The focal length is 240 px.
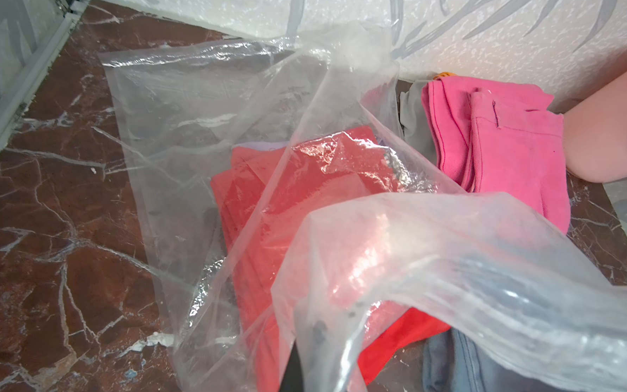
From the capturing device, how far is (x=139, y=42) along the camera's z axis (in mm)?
383

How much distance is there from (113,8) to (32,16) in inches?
4.59

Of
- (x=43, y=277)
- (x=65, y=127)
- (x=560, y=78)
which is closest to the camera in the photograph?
(x=43, y=277)

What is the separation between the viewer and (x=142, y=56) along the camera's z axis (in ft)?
1.232

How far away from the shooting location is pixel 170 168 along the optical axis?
1.055 feet

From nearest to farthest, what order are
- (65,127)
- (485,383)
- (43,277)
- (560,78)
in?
1. (43,277)
2. (485,383)
3. (65,127)
4. (560,78)

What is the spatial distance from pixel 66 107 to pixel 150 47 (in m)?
0.149

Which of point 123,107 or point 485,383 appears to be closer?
point 485,383

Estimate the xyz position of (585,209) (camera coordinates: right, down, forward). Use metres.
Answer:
(0.600, 0.027, 0.527)

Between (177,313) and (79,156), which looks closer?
(177,313)

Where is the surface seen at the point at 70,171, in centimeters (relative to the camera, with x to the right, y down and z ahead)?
(-30.1, -2.8, 29.1)

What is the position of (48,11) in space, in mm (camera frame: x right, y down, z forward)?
(-439, -286, 392)

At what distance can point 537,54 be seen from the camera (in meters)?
0.505

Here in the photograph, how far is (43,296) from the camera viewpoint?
9.52 inches

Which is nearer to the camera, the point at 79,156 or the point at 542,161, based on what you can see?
the point at 79,156

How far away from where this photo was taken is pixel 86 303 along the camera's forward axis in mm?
248

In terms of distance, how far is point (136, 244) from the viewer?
0.280 meters

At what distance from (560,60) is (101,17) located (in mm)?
880

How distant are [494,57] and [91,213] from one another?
75.0cm

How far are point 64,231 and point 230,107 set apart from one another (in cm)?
25.5

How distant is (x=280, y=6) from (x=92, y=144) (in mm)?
366

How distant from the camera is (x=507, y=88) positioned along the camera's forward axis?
1.337 feet

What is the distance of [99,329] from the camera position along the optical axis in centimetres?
24.4
